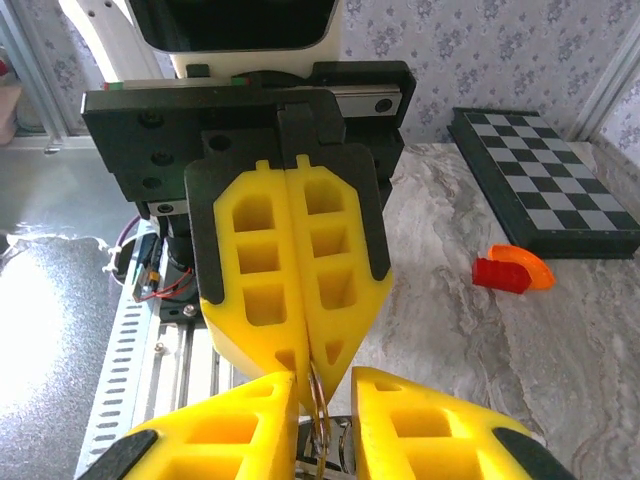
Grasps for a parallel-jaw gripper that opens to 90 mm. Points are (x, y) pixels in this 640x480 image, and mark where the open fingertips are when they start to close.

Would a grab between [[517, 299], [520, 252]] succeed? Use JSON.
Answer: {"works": false, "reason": "blocked"}

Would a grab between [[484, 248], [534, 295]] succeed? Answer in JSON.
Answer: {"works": true}

